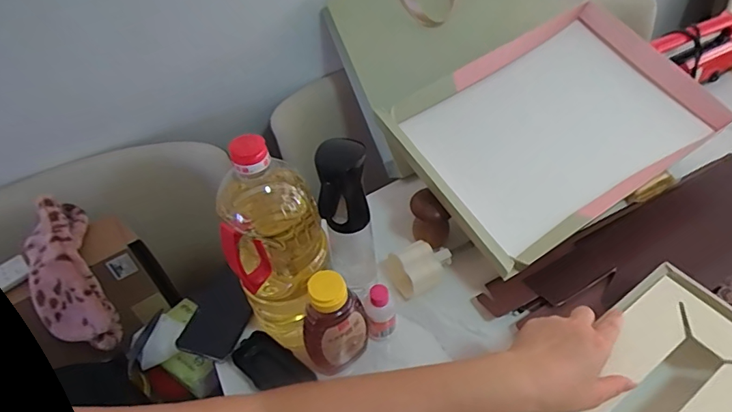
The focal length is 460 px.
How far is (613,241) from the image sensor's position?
643 mm

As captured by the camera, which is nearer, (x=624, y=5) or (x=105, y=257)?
(x=105, y=257)

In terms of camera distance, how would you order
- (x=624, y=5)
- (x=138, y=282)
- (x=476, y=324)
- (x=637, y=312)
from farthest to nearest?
(x=624, y=5) > (x=138, y=282) > (x=476, y=324) > (x=637, y=312)

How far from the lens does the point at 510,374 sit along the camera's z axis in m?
0.398

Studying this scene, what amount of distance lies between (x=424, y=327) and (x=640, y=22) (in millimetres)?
908

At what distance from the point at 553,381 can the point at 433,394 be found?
10.5cm

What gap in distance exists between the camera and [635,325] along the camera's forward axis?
48.7cm

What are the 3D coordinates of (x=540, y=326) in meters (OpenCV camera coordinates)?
(0.166, 0.115, 0.441)

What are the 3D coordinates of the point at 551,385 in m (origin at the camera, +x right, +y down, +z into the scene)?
(0.158, 0.154, 0.395)

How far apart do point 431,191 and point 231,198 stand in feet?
0.934

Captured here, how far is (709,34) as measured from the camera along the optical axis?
2.682 ft

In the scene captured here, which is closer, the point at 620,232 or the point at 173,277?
the point at 620,232

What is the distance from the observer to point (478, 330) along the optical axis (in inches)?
23.69

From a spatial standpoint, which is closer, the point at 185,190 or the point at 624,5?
the point at 185,190

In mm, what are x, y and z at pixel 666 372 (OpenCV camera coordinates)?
(300, 166, 461)

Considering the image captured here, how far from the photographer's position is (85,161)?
2.442 ft

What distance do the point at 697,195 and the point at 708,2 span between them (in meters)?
0.867

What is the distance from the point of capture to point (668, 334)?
0.478 meters

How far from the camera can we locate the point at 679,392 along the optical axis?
44.5 cm

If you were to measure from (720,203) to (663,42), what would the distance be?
30.6 cm

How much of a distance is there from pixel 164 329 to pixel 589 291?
61.8 centimetres

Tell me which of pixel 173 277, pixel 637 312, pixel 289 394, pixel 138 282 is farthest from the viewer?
pixel 173 277

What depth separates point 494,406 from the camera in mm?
389
